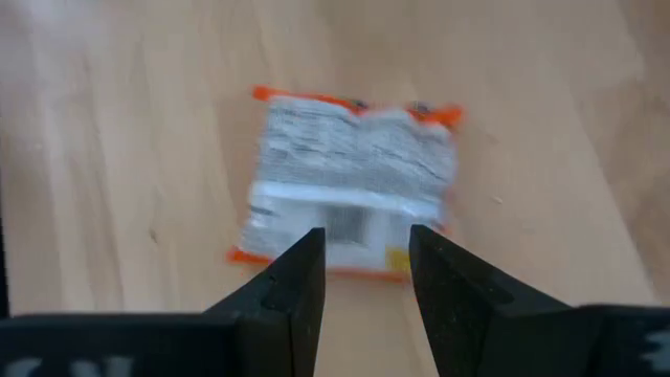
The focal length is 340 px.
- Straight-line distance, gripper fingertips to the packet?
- 90 millimeters
